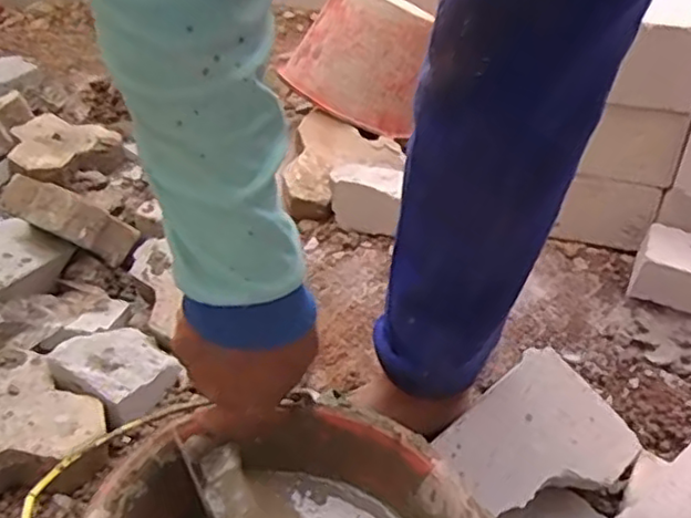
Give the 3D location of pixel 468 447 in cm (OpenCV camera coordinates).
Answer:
(11.7, 17.9, 65.4)

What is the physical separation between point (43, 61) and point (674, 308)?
182.8cm

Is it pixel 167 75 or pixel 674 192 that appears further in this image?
pixel 674 192

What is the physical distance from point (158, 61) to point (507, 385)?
0.503 metres

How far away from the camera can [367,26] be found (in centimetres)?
111.5

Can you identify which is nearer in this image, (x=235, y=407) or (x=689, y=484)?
(x=235, y=407)

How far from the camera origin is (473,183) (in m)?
0.540

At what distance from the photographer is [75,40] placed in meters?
2.159

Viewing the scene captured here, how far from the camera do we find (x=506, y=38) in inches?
18.70

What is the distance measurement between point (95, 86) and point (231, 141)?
3.591ft

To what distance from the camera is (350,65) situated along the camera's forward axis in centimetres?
112.1

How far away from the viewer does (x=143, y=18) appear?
0.304m

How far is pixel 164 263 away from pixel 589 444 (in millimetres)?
584

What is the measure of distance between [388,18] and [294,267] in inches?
32.85

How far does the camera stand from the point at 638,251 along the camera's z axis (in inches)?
35.27

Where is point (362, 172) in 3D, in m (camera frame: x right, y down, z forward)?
(0.025, -0.125, 1.020)

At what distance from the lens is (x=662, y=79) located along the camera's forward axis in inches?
32.44

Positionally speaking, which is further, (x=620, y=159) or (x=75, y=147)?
(x=75, y=147)

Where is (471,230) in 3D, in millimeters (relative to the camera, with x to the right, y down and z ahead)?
(100, -22, 560)

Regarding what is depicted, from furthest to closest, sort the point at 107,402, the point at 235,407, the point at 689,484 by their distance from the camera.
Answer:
the point at 107,402, the point at 689,484, the point at 235,407

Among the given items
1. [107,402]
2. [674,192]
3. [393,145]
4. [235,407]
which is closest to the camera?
[235,407]

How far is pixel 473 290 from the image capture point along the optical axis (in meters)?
0.589

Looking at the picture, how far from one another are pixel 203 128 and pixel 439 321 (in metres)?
0.319
